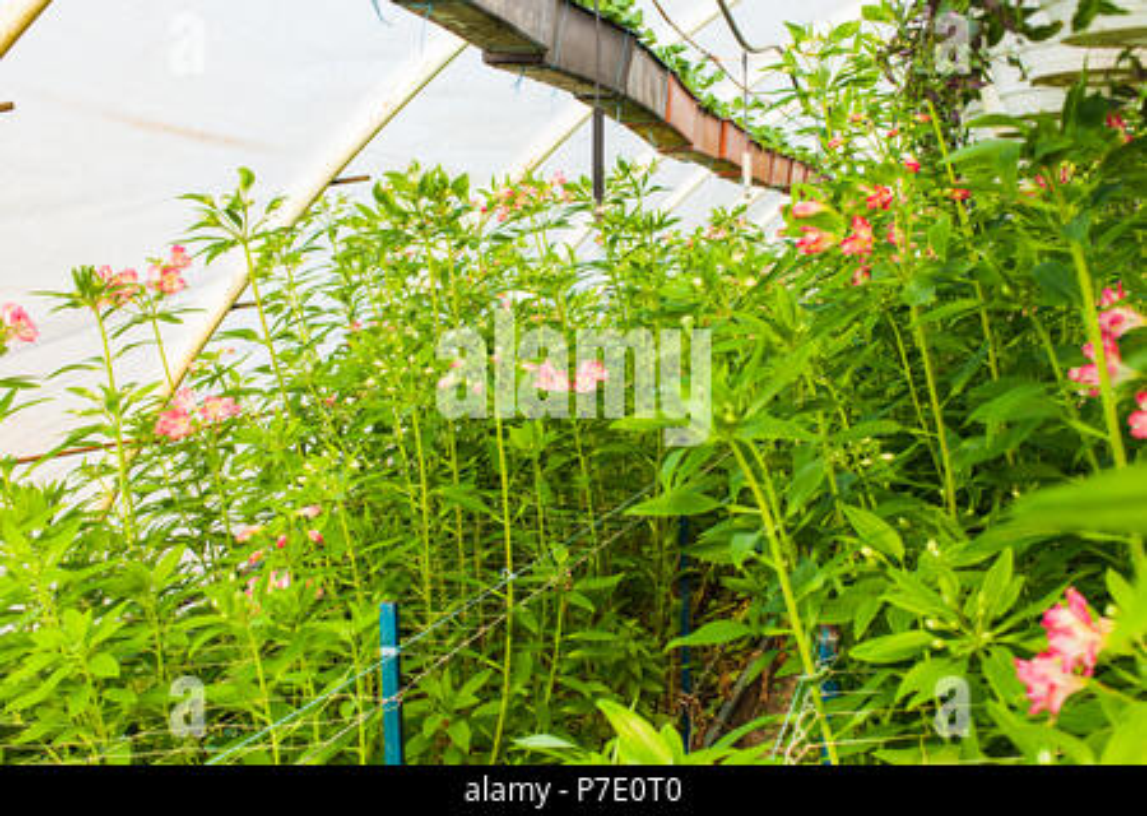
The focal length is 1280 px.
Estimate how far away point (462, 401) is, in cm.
200.8
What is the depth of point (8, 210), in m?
3.137
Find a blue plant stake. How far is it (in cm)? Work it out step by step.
Position in the image: (684, 633)
Endpoints: (681, 518), (686, 750)
Size in the image = sqrt((686 - 681)**2 + (750 - 518)**2) = 232 px
True size ~ 42.2 cm
Depth = focal length * true size / size in the image = 1280 * 42.2 / 232 = 232.8 cm
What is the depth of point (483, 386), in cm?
196.5
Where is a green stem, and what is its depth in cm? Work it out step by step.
Position in the image: (505, 590)
Endpoints: (493, 763), (495, 409)
Size in the image = sqrt((495 - 493)**2 + (763 - 409)**2) = 354 px
True size ~ 51.0 cm
Depth = focal length * true size / size in the image = 1280 * 51.0 / 354 = 184.4 cm
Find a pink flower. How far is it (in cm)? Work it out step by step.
Position in the image: (1076, 633)
Endpoints: (1066, 595), (1089, 674)
Size in the image = sqrt((1089 - 1066)**2 + (674 - 595)**2) = 82 px
True size ~ 6.2 cm
Depth = focal length * true size / size in the image = 1280 * 6.2 / 82 = 96.8 cm
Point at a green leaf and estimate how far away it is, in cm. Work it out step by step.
Position in the image: (714, 633)
Endpoints: (666, 646), (750, 628)
Size in the image = sqrt((750 - 666)**2 + (646 - 628)**2) = 86 px
True size ~ 9.6 cm
Depth = focal length * true size / size in the image = 1280 * 9.6 / 86 = 142.9 cm
